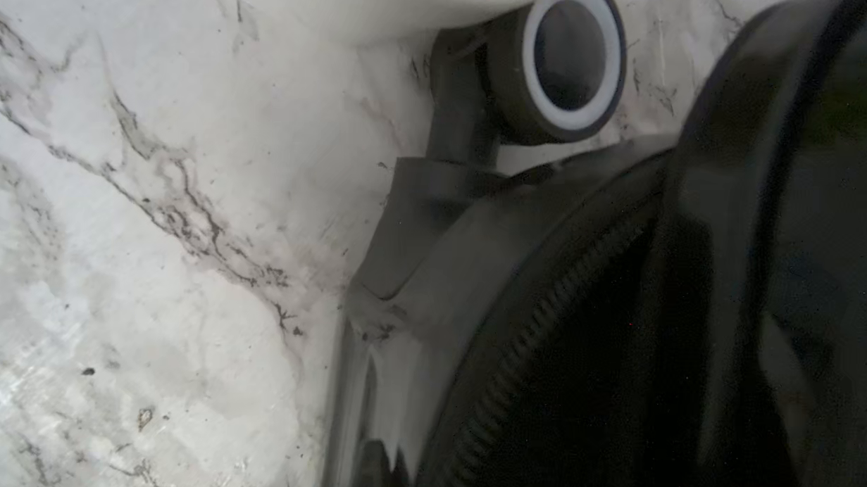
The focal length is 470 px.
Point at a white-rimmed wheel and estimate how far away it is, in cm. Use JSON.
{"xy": [556, 62], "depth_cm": 14.7}
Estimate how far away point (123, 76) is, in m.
0.15
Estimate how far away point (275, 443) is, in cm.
17.5
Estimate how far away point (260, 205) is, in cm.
17.0
